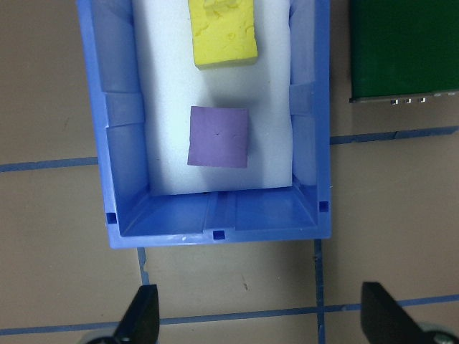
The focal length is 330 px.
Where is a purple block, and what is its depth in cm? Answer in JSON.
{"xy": [218, 136], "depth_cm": 33.6}
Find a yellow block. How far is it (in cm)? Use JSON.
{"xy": [222, 32], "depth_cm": 31.1}
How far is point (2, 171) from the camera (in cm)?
43.2
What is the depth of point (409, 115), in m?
0.409
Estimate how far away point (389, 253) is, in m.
0.449
